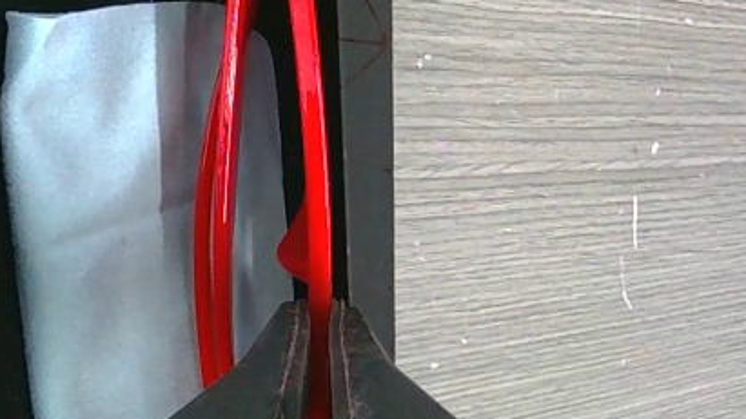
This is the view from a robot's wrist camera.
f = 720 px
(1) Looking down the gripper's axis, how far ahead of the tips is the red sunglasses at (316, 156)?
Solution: Approx. 8 millimeters.
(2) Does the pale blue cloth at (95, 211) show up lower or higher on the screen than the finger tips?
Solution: The pale blue cloth at (95, 211) is higher in the image.
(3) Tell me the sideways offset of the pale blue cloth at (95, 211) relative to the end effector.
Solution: 43 millimeters left, more or less.
